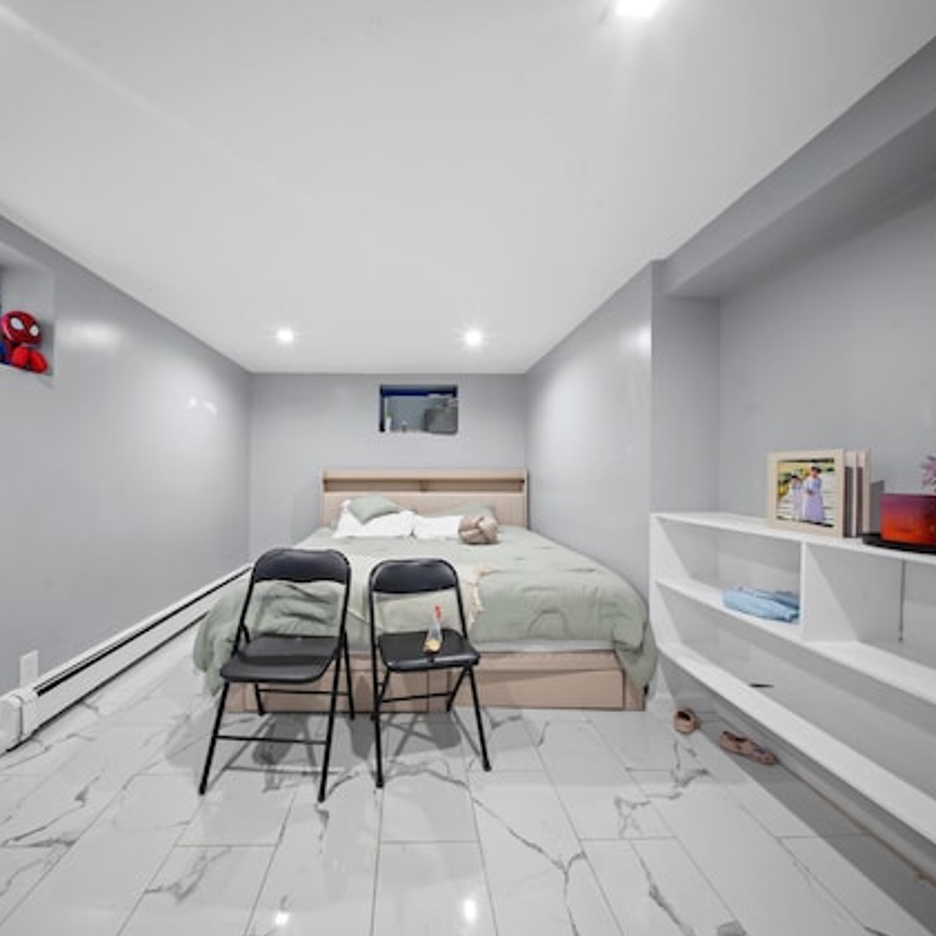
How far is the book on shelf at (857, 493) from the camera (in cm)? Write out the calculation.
Opposite edges: (857, 449), (857, 536)
Physical size ~ 27.7 cm
Apparent size = 536 - 449 = 87 px
Focal length ~ 440 px
Depth = focal length * physical size / apparent size = 440 * 27.7 / 87 = 140.1 cm
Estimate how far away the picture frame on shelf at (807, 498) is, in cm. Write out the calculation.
Opposite edges: (808, 450), (808, 532)
Physical size ~ 28.1 cm
Apparent size = 532 - 450 = 82 px
Depth = focal length * physical size / apparent size = 440 * 28.1 / 82 = 150.8 cm
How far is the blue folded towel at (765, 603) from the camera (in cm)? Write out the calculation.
Opposite edges: (722, 601), (799, 608)
Physical size ~ 28.9 cm
Apparent size = sqrt((799 - 722)**2 + (608 - 601)**2) = 77 px
Depth = focal length * physical size / apparent size = 440 * 28.9 / 77 = 165.1 cm
